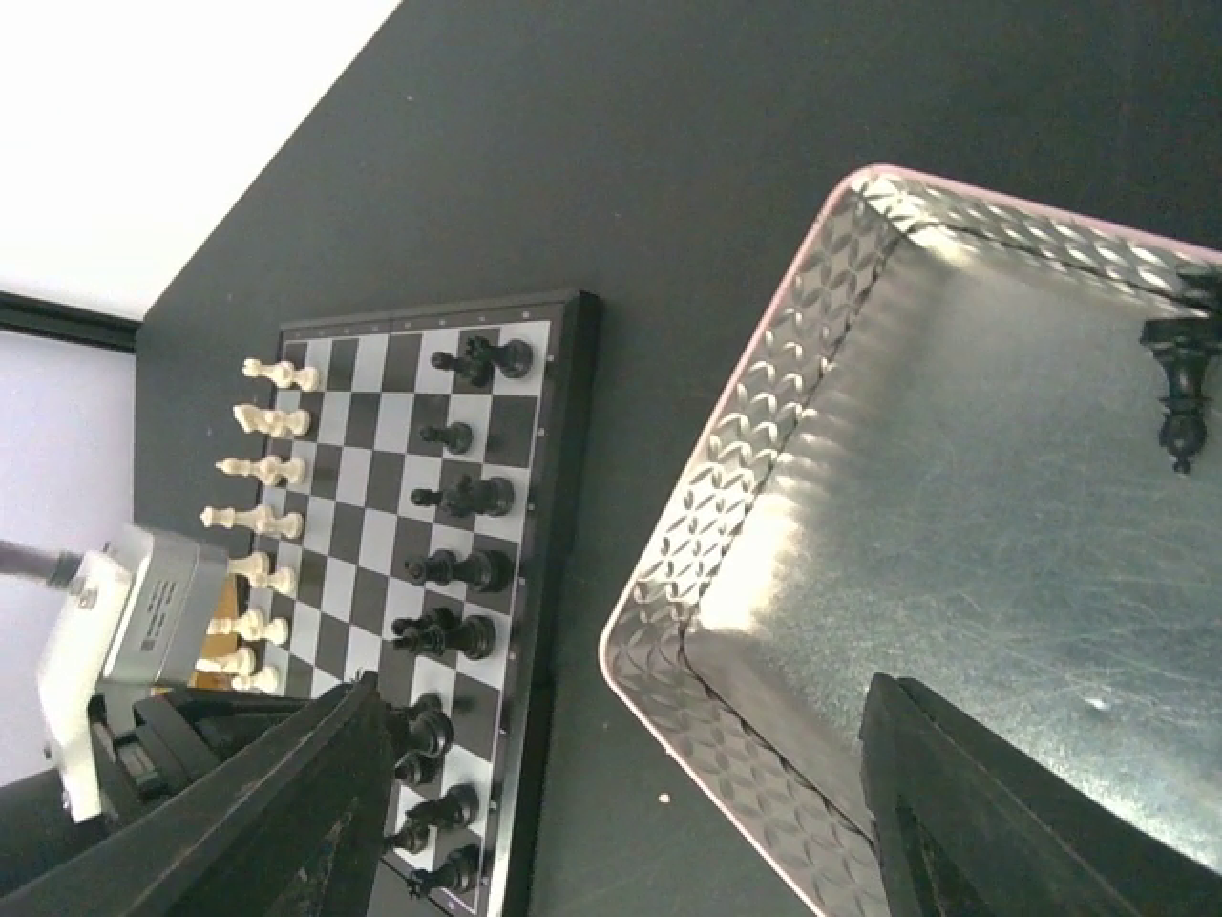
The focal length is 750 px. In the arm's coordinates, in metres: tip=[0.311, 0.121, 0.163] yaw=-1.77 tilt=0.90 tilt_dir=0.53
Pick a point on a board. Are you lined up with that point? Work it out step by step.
Board: pixel (367, 457)
Where the gripper would land if lowered vertically: (975, 648)
Gap right in the picture ≈ -0.299 m
Gap up in the picture ≈ 0.090 m
Picture right, in the arm's axes = (cos(yaw), sin(yaw)) = (cos(-1.77), sin(-1.77)) = (-0.198, -0.980)
Picture up, in the arm's axes = (-sin(yaw), cos(yaw)) = (0.980, -0.198)
Move = gap right × picture right + gap up × picture up = -0.299 × (-0.198, -0.980) + 0.090 × (0.980, -0.198) = (0.147, 0.275) m
New position = tip + move = (0.311, 0.121) + (0.147, 0.275) = (0.458, 0.396) m
Distance to move = √(0.147² + 0.275²) = 0.312 m
Lined up (within 0.02 m)? 0.312 ≥ 0.02, so no
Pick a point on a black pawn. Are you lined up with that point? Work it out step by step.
Black pawn: pixel (455, 874)
Where the gripper would land if lowered vertically: (975, 648)
Gap right in the picture ≈ -0.207 m
Gap up in the picture ≈ -0.100 m
Picture right, in the arm's axes = (cos(yaw), sin(yaw)) = (cos(-1.77), sin(-1.77)) = (-0.198, -0.980)
Picture up, in the arm's axes = (-sin(yaw), cos(yaw)) = (0.980, -0.198)
Move = gap right × picture right + gap up × picture up = -0.207 × (-0.198, -0.980) + (-0.100) × (0.980, -0.198) = (-0.057, 0.223) m
New position = tip + move = (0.311, 0.121) + (-0.057, 0.223) = (0.254, 0.344) m
Distance to move = √((-0.057)² + 0.223²) = 0.230 m
Lined up (within 0.02 m)? 0.230 ≥ 0.02, so no
